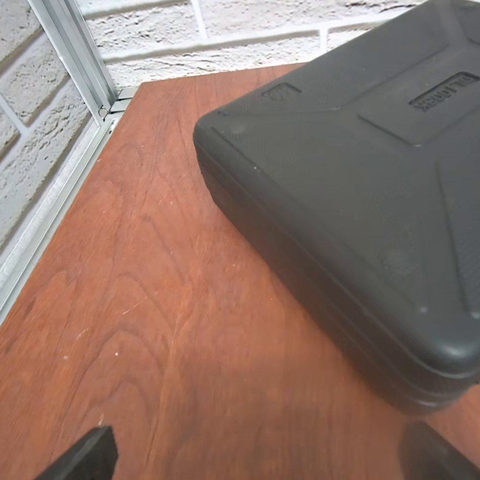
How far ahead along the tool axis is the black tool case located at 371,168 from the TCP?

The black tool case located at 371,168 is 85mm ahead.

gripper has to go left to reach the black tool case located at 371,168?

No

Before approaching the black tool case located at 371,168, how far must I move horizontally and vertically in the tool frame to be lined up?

The gripper should go 52mm to the right and 58mm up.

